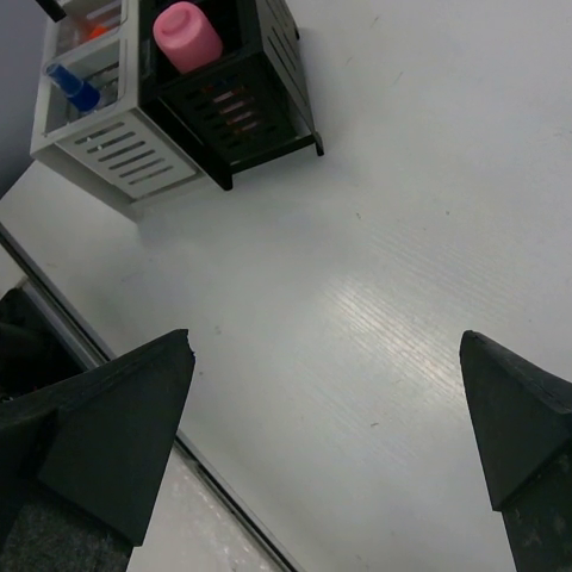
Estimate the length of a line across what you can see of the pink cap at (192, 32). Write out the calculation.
Physical size ≈ 3.9 cm
Endpoints: (165, 51), (208, 22)
Size in the image = sqrt((208 - 165)^2 + (51 - 22)^2) = 52 px
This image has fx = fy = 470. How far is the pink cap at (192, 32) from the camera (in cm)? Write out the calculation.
Depth = focal length * physical size / size in the image = 470 * 3.9 / 52 = 35.2 cm
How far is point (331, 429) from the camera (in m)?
0.353
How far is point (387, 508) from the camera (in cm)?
32.1
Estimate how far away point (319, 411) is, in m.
0.361
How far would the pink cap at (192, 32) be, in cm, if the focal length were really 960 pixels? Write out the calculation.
Depth = focal length * physical size / size in the image = 960 * 3.9 / 52 = 72.0 cm
